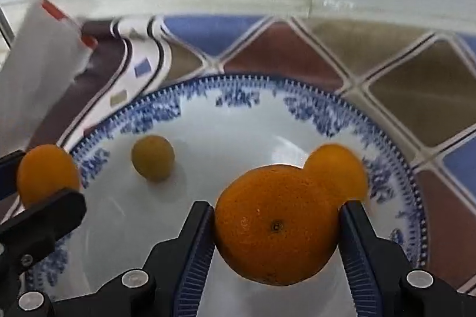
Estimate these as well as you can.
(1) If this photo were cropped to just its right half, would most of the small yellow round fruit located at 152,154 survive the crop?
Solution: No.
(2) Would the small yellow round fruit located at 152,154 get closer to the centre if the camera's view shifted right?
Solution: No.
